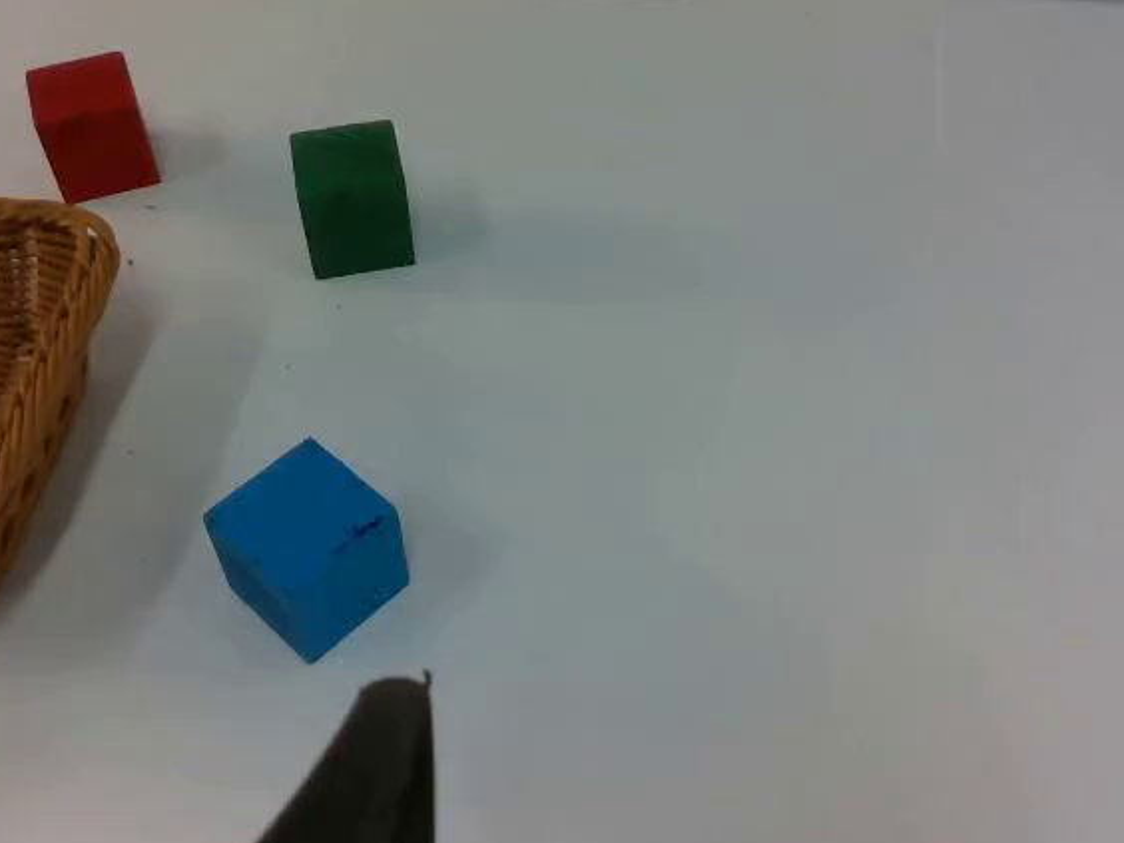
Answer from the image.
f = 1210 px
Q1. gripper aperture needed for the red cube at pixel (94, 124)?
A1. 0.047m

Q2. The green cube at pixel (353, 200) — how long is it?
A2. 0.067m

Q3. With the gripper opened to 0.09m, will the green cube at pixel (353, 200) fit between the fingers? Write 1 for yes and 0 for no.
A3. 1

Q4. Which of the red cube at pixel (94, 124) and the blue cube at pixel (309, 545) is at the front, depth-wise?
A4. the blue cube

